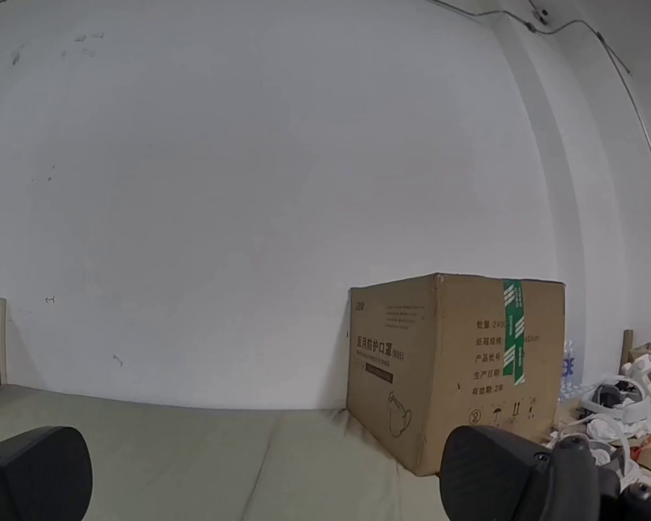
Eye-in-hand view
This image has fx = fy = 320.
Is the surface at x=456, y=122 farther from the camera than the surface at x=356, y=350?
a. No b. Yes
b.
how far away is the surface at x=67, y=92 from the camera in this shot
a. 61.6 centimetres b. 35.4 centimetres c. 107.2 centimetres
c.
Work out how far the surface at x=155, y=219 is from the camera's viewpoint.
a. 448.6 centimetres b. 225.0 centimetres c. 112.9 centimetres d. 56.6 centimetres
c.
What's the depth of the surface at x=97, y=175 in this frame?
a. 52.8 centimetres b. 25.9 centimetres c. 107.6 centimetres d. 219.4 centimetres
c.
Judge whether the surface at x=190, y=171 lies more than 200 centimetres away from the camera.
a. Yes b. No
b.
Looking at this photo, what's the depth of the surface at x=276, y=70?
a. 295.8 centimetres b. 64.7 centimetres c. 138.4 centimetres
c.
If you stretched a string from the surface at x=97, y=175 straight to the surface at x=190, y=171, how long would it be?
a. 278.9 centimetres b. 148.9 centimetres c. 79.5 centimetres d. 42.4 centimetres
d.
